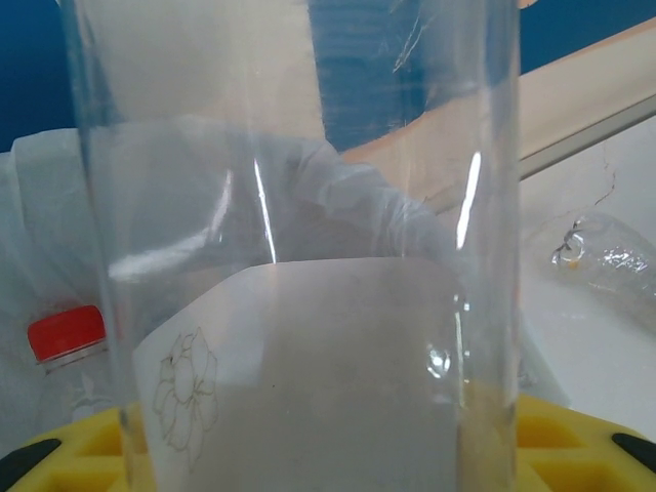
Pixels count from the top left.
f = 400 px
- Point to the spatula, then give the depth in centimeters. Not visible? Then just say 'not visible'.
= not visible
- Tell me the distance from the viewpoint to the spot at pixel (x=536, y=274). Measure in centimeters.
= 41.0
- How far is the red-capped bottle from where the picture was taken? Measure in centimeters. Not visible? Then just say 'not visible'.
= 19.2
- how far the spot at pixel (x=586, y=42) from the spot at pixel (x=537, y=63)
Measure in centimeters.
= 6.1
